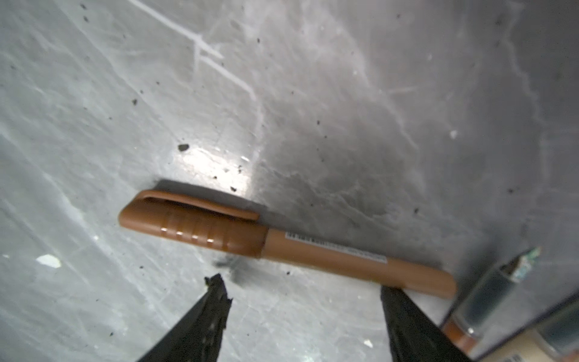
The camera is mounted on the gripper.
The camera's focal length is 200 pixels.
1. Please report the distance between the lens and the spot at pixel x=123, y=160. Give it in metres.
About 0.083 m.
2. How far is the capped brown pen at x=281, y=241 from where the picture was taken, in metres?
That's 0.081 m.
3. Relative to the camera, is the spot at pixel x=374, y=275 farther off than the spot at pixel x=345, y=314?
No
4. Which sits in front relative to the camera, the spot at pixel x=170, y=227 or the spot at pixel x=140, y=301?
Pretty sure it's the spot at pixel x=170, y=227.
5. Nearer to camera: the spot at pixel x=372, y=174, or the spot at pixel x=181, y=278?
The spot at pixel x=372, y=174 is nearer the lens.
6. Please compute the straight-line distance between the spot at pixel x=345, y=314 and the capped brown pen at x=281, y=241. Give it in metres.
I get 0.056 m.
